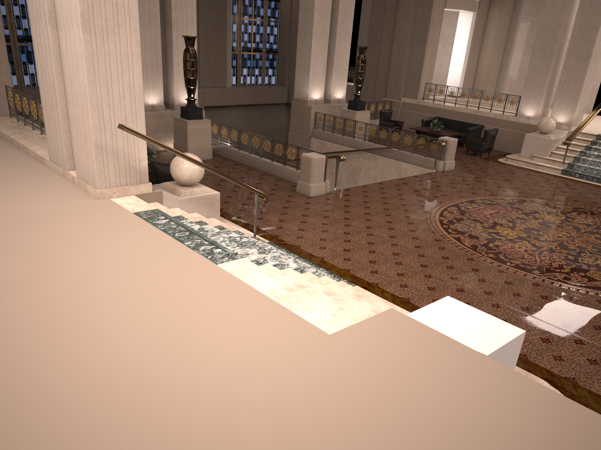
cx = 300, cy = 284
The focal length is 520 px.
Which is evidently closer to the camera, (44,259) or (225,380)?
(225,380)

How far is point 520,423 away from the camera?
10.5 ft

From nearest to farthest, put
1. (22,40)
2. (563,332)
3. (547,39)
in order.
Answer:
1. (563,332)
2. (547,39)
3. (22,40)

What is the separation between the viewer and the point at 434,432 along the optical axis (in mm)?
3084

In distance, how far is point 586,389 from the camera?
525 centimetres

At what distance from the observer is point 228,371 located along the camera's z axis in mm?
3483

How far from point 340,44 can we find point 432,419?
1592cm

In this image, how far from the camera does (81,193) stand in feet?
22.1

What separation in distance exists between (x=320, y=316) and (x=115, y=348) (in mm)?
1598

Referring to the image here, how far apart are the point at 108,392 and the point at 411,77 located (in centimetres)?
1875

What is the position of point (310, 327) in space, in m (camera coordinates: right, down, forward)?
(0.08, 0.34, 4.08)

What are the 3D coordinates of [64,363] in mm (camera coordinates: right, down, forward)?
(-1567, 528, 3439)

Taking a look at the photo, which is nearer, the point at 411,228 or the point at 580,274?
the point at 580,274

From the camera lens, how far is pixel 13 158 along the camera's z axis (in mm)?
8073

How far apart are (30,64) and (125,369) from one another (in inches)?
710

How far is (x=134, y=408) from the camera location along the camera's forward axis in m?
3.09

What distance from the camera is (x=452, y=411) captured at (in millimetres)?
3276

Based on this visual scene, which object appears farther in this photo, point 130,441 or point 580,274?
point 580,274

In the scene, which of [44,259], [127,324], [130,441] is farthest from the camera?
[44,259]

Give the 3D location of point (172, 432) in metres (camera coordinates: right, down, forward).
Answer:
(-0.73, 0.84, 2.93)

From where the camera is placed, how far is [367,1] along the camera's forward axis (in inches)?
778

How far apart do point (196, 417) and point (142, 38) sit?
471 inches

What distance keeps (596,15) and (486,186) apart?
6.31 meters
